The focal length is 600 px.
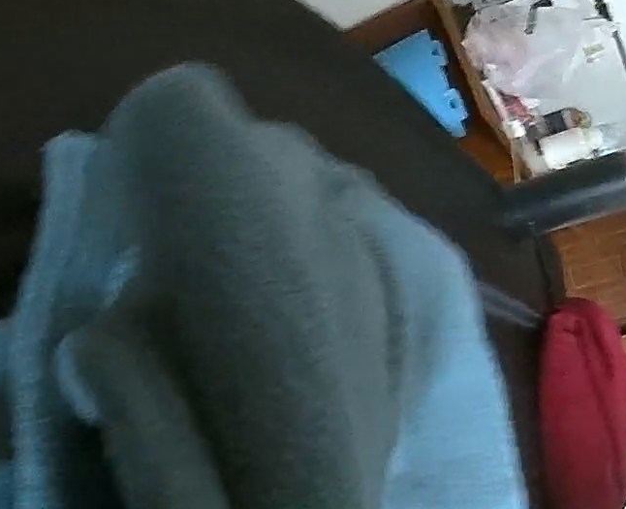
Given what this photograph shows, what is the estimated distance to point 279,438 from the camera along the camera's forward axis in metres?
0.074

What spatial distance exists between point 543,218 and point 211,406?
0.662m

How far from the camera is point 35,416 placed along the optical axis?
0.108 metres

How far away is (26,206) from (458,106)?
1688 millimetres

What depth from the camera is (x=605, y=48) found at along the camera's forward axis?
2.130m

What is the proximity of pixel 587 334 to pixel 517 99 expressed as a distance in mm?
1321

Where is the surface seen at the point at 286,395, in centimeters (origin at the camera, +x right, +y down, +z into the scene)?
(-0.3, 1.8, 7.5)

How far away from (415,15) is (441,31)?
11.4 cm

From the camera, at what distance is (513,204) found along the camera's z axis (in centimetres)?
67.6

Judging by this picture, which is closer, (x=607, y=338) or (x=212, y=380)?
(x=212, y=380)

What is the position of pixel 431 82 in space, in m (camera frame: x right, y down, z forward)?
(0.363, -0.542, 1.781)

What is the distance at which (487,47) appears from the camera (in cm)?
162.9

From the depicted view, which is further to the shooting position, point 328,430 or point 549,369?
point 549,369

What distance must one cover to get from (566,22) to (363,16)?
24.38 inches

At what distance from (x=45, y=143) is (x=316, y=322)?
141 millimetres

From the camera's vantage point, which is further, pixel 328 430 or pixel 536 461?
pixel 536 461

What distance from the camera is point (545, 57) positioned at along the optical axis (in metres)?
1.596

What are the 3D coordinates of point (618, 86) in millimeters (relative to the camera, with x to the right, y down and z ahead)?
(1404, -852, 2468)

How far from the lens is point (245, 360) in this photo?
7.6 centimetres

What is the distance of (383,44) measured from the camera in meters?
1.883

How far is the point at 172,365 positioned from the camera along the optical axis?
0.267ft
